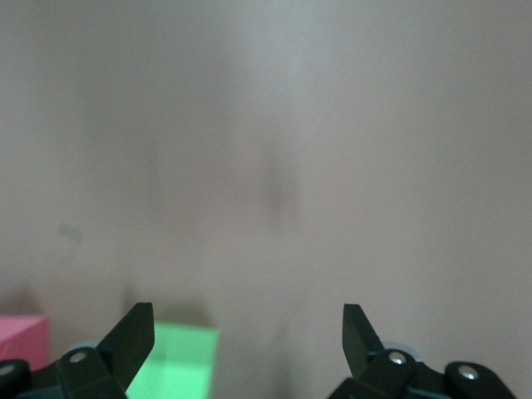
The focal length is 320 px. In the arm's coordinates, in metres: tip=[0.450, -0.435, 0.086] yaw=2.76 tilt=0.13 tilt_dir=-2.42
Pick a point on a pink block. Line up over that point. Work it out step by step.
Pink block: at (22, 332)
Where the gripper would land: (249, 284)
Gap right in the image ≈ -0.160 m
Gap up in the image ≈ -0.025 m
Image right, in the arm's axes = (cos(yaw), sin(yaw)) = (cos(2.76), sin(2.76)) = (-0.928, 0.372)
Image up, in the arm's axes = (-sin(yaw), cos(yaw)) = (-0.372, -0.928)
Move = gap right · image right + gap up · image up = -0.160 · (-0.928, 0.372) + (-0.025) · (-0.372, -0.928) = (0.158, -0.036) m
Target = tip + move = (0.450, -0.435) + (0.158, -0.036) = (0.608, -0.471) m
Distance to move = √(0.158² + (-0.036)²) = 0.162 m
Lined up already (within 0.02 m)? 0.162 ≥ 0.02, so no
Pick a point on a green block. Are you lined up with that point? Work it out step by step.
Green block: at (176, 371)
Where the gripper would land: (249, 284)
Gap right in the image ≈ -0.059 m
Gap up in the image ≈ -0.068 m
Image right, in the arm's axes = (cos(yaw), sin(yaw)) = (cos(2.76), sin(2.76)) = (-0.928, 0.372)
Image up, in the arm's axes = (-sin(yaw), cos(yaw)) = (-0.372, -0.928)
Move = gap right · image right + gap up · image up = -0.059 · (-0.928, 0.372) + (-0.068) · (-0.372, -0.928) = (0.080, 0.041) m
Target = tip + move = (0.450, -0.435) + (0.080, 0.041) = (0.530, -0.394) m
Distance to move = √(0.080² + 0.041²) = 0.090 m
Lined up (within 0.02 m)? 0.090 ≥ 0.02, so no
